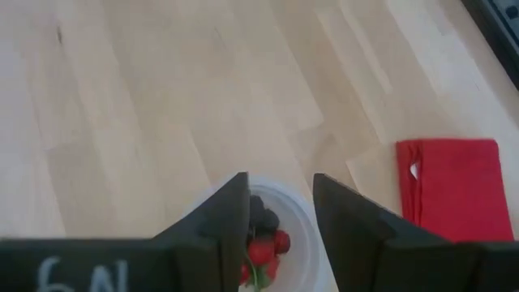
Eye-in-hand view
The approach-axis offset between the TCP and the red fruit at pixel (281, 238) is ten centimetres.
To bring the jaws onto the red fruit at pixel (281, 238) vertically in the wrist view, the gripper should travel eleven centimetres down.
